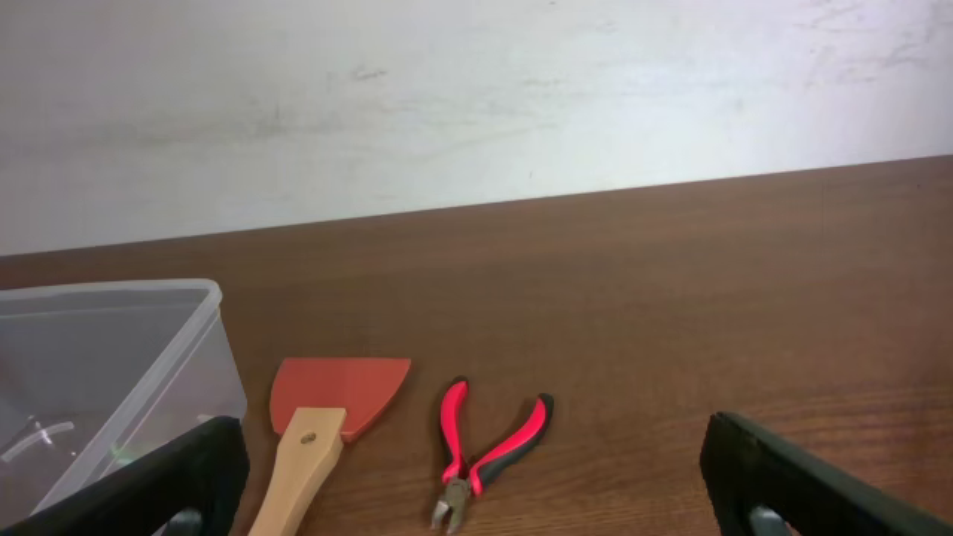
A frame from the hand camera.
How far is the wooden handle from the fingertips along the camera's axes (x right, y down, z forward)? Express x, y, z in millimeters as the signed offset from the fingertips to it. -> (-103, 75, 199)
